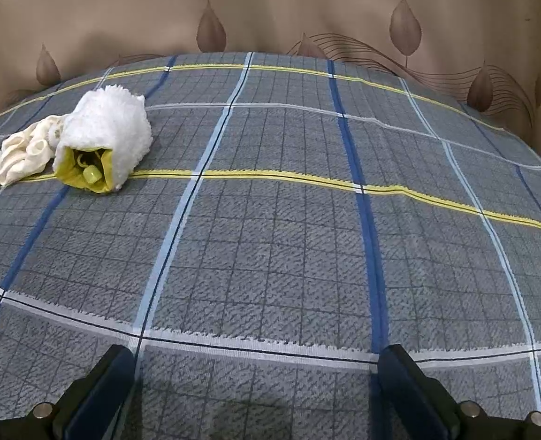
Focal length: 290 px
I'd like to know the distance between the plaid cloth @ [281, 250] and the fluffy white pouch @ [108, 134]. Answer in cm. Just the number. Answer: 12.0
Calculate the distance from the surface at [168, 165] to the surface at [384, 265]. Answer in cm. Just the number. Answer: 15.3
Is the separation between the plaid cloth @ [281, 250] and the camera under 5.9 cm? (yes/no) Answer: no
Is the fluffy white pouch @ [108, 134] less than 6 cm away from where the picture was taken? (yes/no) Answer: no
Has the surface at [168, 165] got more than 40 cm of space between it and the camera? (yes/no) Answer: no
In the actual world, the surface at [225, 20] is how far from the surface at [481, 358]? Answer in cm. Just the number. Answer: 43.4
